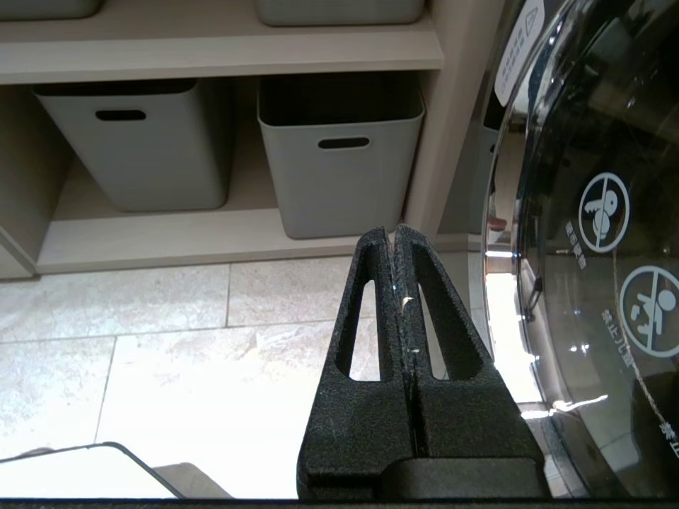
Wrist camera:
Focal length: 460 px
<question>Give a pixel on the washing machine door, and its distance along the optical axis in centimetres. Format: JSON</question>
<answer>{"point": [648, 232], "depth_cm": 26.4}</answer>
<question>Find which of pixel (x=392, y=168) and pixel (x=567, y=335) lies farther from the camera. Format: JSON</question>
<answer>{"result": "pixel (x=392, y=168)"}</answer>
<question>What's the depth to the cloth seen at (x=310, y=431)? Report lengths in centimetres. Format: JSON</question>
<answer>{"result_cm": null}</answer>
